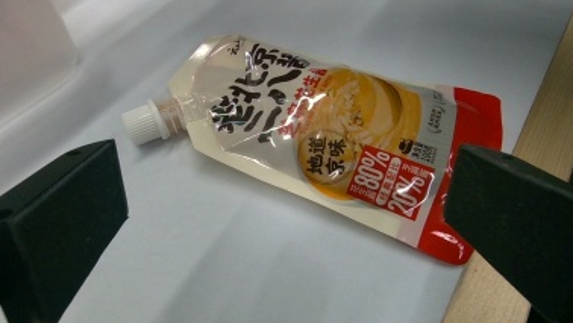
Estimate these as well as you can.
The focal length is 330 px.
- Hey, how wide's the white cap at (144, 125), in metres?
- 0.017m
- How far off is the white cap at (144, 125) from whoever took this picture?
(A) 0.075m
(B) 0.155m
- B
